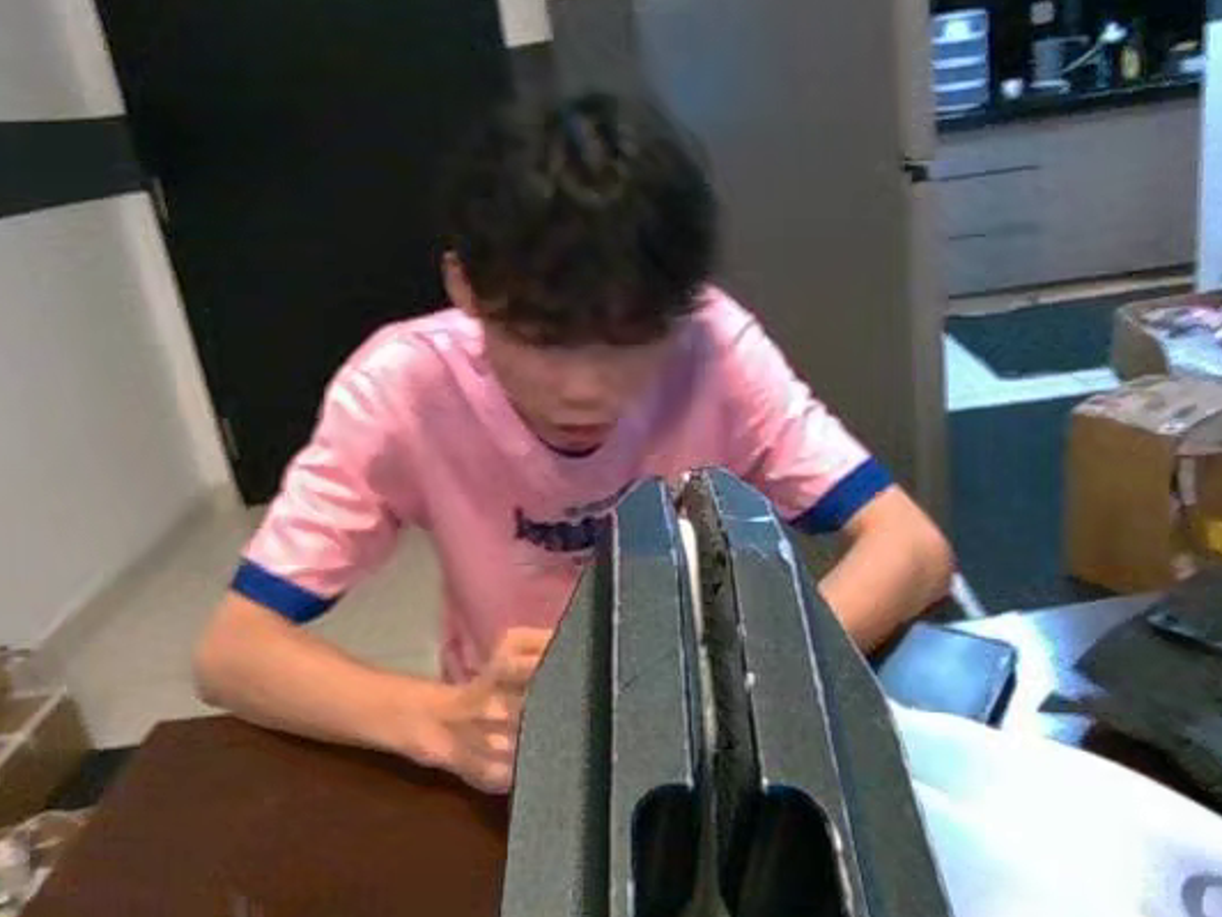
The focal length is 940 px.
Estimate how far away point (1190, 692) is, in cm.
51.8
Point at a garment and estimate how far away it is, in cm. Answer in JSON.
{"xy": [421, 444], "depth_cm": 69.9}
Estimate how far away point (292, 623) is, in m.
0.662
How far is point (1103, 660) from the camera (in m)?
0.553
